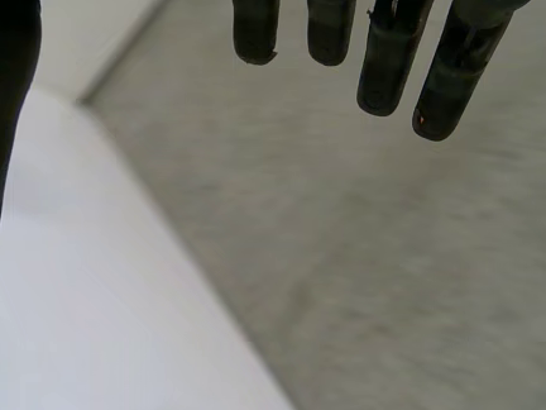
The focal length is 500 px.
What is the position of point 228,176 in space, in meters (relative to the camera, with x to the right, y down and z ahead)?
(-0.073, -0.045, 0.802)

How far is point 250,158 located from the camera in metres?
0.789

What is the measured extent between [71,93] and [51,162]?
0.304 meters

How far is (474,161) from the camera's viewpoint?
2.123 ft

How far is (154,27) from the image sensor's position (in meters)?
0.941

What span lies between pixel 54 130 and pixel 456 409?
70.1cm

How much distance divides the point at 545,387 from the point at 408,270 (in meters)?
0.197

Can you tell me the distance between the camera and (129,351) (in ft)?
1.703

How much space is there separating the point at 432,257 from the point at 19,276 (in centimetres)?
48.5

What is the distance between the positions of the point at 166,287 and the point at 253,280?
13.9 centimetres

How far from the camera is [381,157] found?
70.0cm

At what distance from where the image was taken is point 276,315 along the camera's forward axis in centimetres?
72.0

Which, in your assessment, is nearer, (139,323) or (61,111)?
(139,323)

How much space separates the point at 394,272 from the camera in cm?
66.1

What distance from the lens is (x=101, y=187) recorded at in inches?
29.60

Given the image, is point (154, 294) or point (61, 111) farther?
point (61, 111)

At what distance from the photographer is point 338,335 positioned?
2.214 feet

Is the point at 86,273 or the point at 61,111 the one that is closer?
the point at 86,273

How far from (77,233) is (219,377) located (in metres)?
0.253

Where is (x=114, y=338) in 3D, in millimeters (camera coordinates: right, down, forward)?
(-170, 143, 515)

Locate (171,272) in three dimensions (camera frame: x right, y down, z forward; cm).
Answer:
(-14.9, 9.9, 71.7)
